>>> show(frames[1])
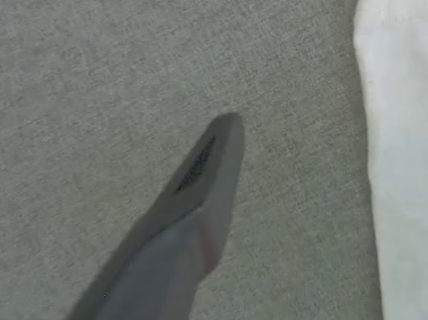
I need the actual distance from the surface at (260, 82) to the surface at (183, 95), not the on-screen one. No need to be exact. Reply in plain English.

Best guess: 3 cm.

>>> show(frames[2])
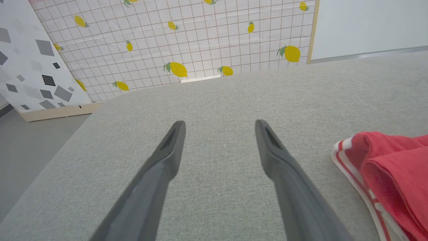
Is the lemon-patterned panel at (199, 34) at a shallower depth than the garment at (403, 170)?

no

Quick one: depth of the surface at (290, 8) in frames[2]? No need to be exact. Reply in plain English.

Depth: 75 cm.

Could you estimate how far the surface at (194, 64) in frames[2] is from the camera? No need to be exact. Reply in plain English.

I'd estimate 91 cm.

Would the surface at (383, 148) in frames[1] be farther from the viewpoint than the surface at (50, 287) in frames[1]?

no

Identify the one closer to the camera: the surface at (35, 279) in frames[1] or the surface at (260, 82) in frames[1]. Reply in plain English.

The surface at (260, 82) in frames[1].

